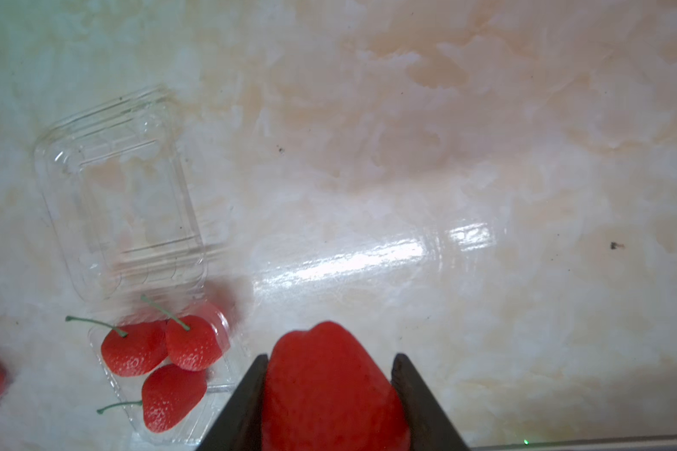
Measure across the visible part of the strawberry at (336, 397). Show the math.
Actual size ≈ 3.6 cm
Edge pixels: (263, 397), (398, 397)
Size in pixels = 398 − 263 = 135 px
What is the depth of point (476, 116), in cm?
14.6
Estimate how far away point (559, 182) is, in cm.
14.8
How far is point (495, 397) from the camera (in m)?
0.189
